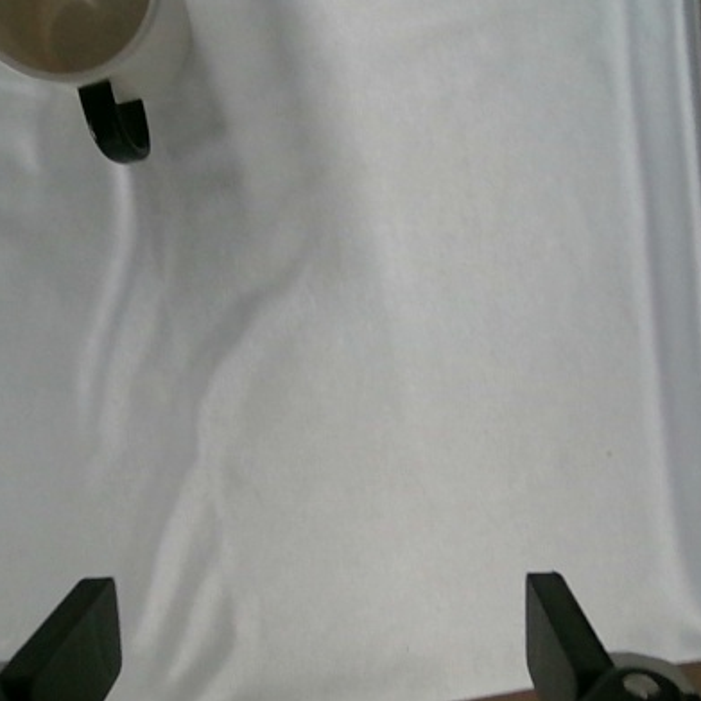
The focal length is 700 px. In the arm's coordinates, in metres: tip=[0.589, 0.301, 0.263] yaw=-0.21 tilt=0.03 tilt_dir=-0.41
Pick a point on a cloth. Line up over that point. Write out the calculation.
Cloth: at (352, 361)
Going straight down, the gripper lands at: (333, 377)
Error right in the picture ≈ 0.012 m
Error up in the picture ≈ 0.010 m
Picture right, in the arm's axes = (cos(yaw), sin(yaw)) = (cos(-0.21), sin(-0.21)) = (0.978, -0.208)
Picture up, in the arm's axes = (-sin(yaw), cos(yaw)) = (0.208, 0.978)
Move = error right × picture right + error up × picture up = 0.012 × (0.978, -0.208) + 0.010 × (0.208, 0.978) = (0.014, 0.007) m
Target = tip + move = (0.589, 0.301) + (0.014, 0.007) = (0.603, 0.308) m
Distance to move = √(0.014² + 0.007²) = 0.016 m
Lined up to begin with (within 0.02 m)? 0.016 < 0.02, so yes
